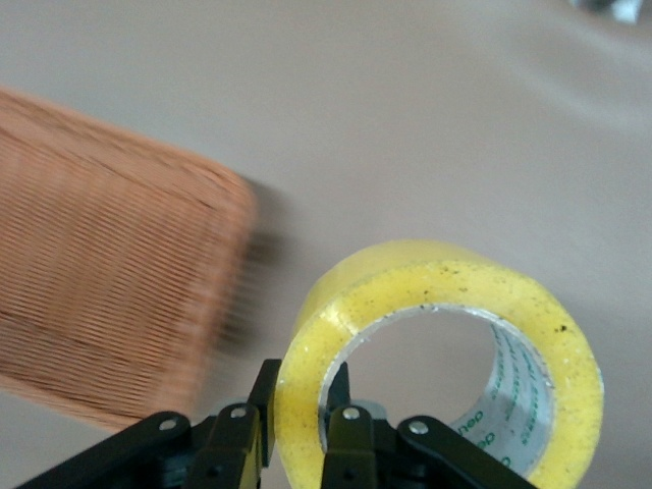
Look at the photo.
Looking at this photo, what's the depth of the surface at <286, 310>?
15.2 in
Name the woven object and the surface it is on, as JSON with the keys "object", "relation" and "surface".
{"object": "basket", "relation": "on", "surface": "grey surface"}
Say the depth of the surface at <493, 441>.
6.4 in
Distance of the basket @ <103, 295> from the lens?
15.3 in
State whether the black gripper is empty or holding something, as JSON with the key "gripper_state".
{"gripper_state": "holding something"}
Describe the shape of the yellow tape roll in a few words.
A round, hollow ring
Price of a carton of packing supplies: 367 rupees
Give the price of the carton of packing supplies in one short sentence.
The carton of packing supplies costs 367 rupees.
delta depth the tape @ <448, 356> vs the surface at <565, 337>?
10.2 in
